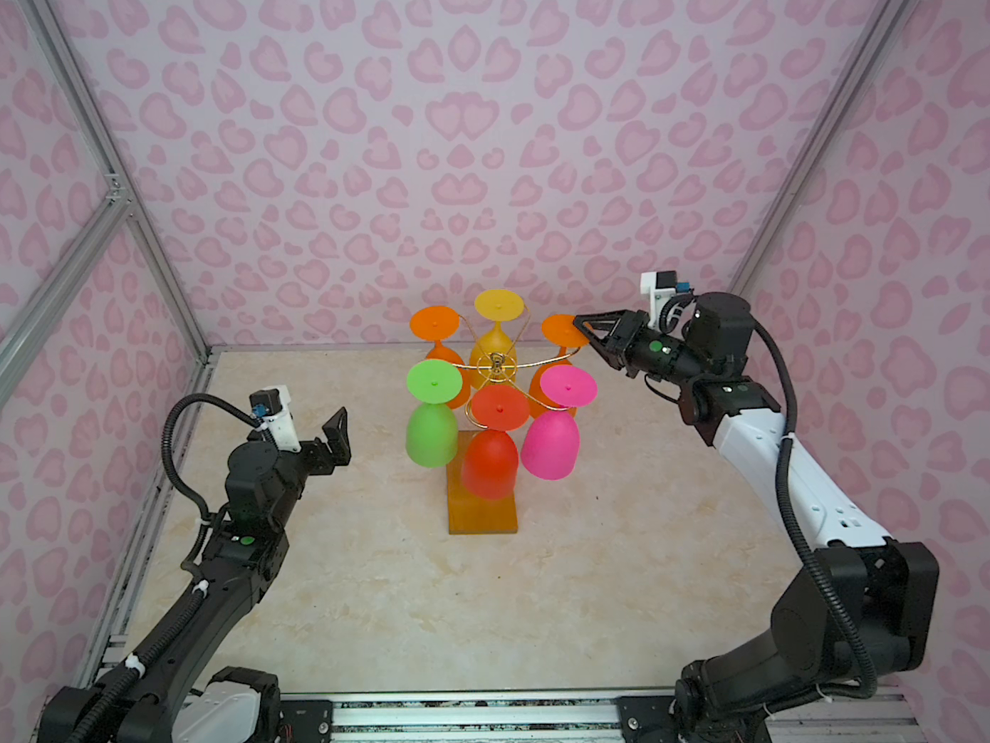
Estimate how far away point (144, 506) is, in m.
1.03
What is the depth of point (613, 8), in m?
0.78
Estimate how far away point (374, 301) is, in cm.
117.2
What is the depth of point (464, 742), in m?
0.74
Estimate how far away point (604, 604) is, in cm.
86.3
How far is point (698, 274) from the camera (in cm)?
112.8
